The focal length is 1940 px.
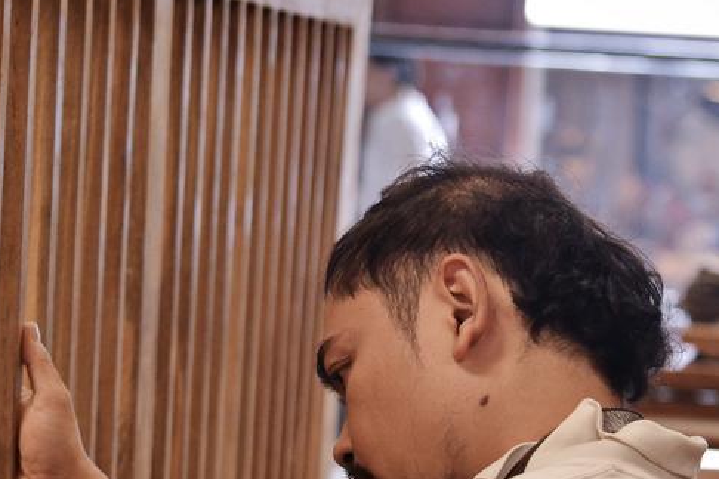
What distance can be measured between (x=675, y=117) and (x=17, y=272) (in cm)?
537

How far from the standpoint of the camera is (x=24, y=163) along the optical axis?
1564 millimetres

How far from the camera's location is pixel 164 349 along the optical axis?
198 centimetres

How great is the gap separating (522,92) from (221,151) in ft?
15.8

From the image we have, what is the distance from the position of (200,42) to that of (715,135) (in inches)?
192

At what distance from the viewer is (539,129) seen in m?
6.86

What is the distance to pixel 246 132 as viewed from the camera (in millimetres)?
2196

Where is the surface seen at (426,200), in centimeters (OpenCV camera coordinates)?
(5, -3, 147)

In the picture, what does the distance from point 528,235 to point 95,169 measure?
18.8 inches

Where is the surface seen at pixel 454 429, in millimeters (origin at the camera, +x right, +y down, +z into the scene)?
(69, 137, 1405)

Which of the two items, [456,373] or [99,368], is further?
[99,368]

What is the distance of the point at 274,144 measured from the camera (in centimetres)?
234

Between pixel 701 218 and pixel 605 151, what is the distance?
407 mm

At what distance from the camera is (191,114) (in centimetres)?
201

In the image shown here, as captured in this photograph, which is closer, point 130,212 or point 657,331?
point 657,331

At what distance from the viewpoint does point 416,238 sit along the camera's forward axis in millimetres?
1451

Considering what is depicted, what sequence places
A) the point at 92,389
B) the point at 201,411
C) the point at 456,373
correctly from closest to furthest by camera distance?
the point at 456,373 < the point at 92,389 < the point at 201,411

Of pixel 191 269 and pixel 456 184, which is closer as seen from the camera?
pixel 456 184

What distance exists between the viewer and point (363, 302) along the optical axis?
1457mm

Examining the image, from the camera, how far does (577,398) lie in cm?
143

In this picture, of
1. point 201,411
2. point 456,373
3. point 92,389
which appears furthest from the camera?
point 201,411

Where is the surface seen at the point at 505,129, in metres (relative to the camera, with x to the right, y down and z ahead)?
(0.51, -0.38, 6.90)

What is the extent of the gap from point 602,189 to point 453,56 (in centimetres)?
74
